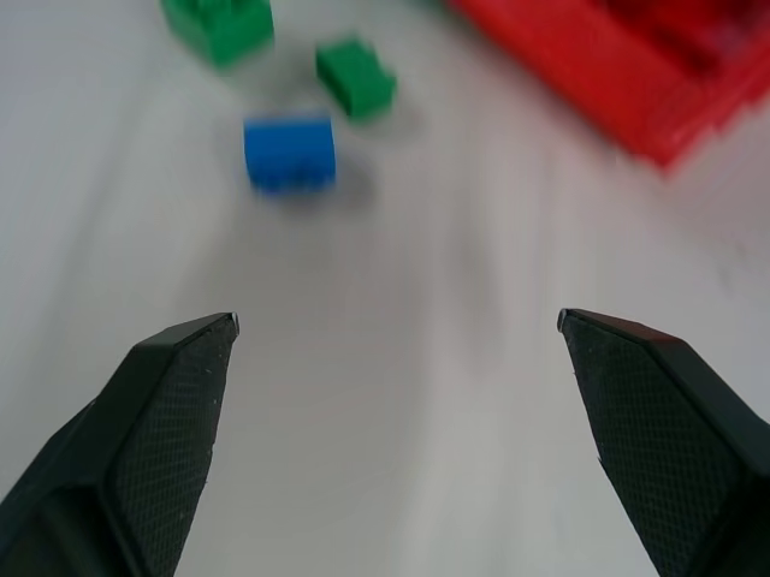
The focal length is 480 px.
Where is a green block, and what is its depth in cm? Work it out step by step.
Location: (349, 66)
Edges: (332, 45), (382, 111)
Size in the image = sqrt((382 - 332)**2 + (111 - 45)**2) = 83 px
Physical size ~ 3.2 cm
Depth = focal length * physical size / size in the image = 480 * 3.2 / 83 = 18.5 cm
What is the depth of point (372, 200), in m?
0.184
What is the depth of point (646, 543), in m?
0.072
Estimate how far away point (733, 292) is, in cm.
17.4
